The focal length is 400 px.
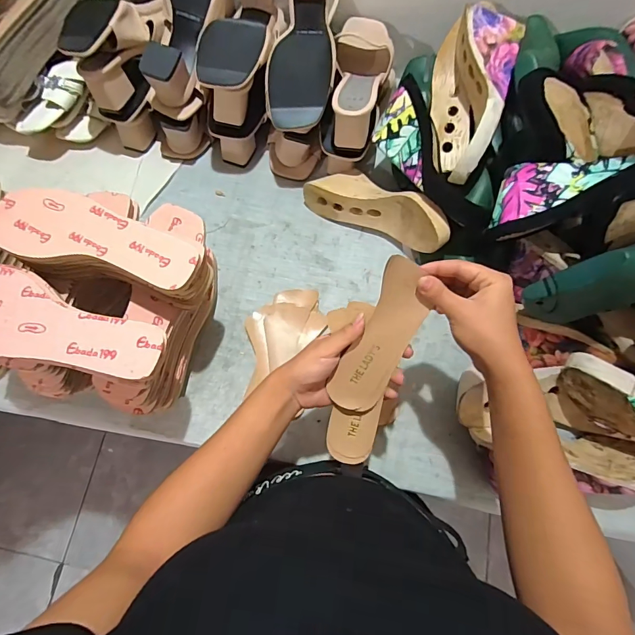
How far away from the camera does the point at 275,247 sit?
0.630 m

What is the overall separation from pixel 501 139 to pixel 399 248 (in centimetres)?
20.6

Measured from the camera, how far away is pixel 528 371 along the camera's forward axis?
0.339 meters

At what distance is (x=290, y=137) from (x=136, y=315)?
1.135ft

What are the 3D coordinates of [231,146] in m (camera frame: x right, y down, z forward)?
(-0.142, -0.276, 0.649)

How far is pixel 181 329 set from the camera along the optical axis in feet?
1.618

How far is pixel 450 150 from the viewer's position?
0.597 metres

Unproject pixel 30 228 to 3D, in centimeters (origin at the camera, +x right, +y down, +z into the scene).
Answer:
(-31.0, -9.6, 41.7)

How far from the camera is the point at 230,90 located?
55.2 centimetres

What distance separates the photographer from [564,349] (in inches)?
20.45

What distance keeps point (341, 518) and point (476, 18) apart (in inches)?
24.67

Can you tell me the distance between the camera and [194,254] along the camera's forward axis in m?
0.419

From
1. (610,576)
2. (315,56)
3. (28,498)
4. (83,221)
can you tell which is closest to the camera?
(610,576)

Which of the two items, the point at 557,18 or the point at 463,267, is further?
the point at 557,18

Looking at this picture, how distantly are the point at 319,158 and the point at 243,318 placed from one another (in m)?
0.300

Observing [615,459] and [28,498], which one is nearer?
[615,459]

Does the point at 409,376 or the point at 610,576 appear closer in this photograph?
the point at 610,576

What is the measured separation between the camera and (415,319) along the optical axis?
389 mm

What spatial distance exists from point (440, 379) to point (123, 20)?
66.1 centimetres

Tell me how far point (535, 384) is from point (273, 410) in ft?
0.747

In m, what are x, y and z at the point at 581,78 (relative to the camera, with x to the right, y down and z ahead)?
(0.332, -0.302, 0.533)

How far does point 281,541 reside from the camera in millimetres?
221

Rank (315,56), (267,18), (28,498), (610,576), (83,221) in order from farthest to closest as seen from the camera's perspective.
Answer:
(28,498) > (267,18) > (315,56) > (83,221) > (610,576)
